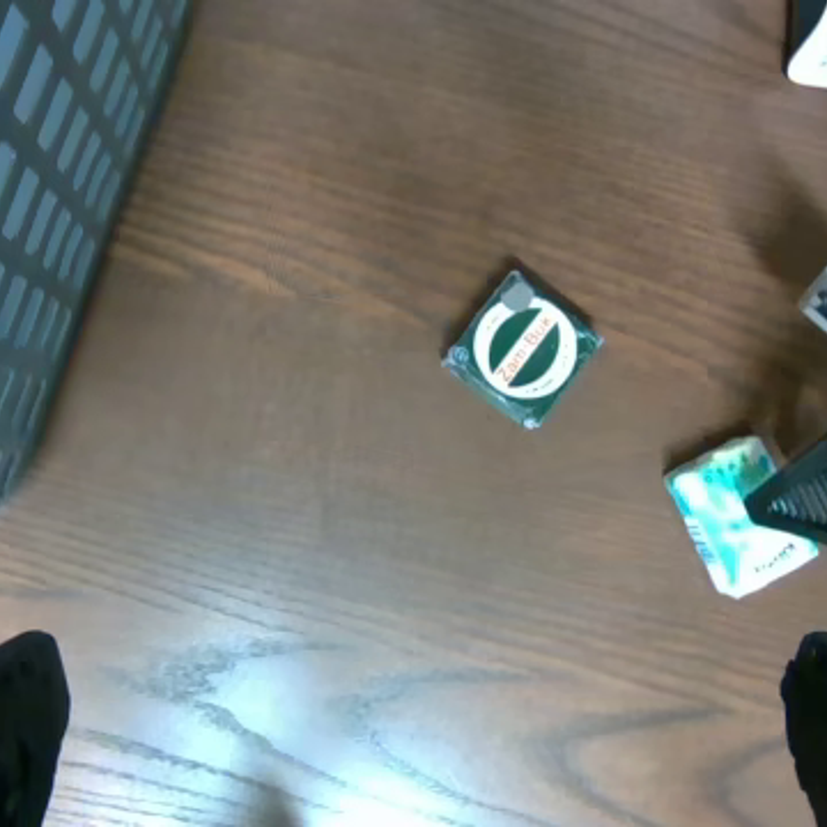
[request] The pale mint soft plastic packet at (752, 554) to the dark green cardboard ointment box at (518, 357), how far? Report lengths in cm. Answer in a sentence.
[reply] The segment joining the pale mint soft plastic packet at (752, 554) and the dark green cardboard ointment box at (518, 357) has a length of 16.5 centimeters.
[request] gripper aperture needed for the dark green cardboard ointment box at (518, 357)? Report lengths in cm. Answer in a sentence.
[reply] A gripper closing on the dark green cardboard ointment box at (518, 357) needs an opening of about 6.2 centimeters.
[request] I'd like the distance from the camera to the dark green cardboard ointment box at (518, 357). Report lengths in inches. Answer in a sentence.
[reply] The range from the camera to the dark green cardboard ointment box at (518, 357) is 15.9 inches.
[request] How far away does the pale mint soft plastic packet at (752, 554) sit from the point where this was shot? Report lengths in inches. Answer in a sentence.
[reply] Measured from the camera, the pale mint soft plastic packet at (752, 554) is 15.8 inches away.
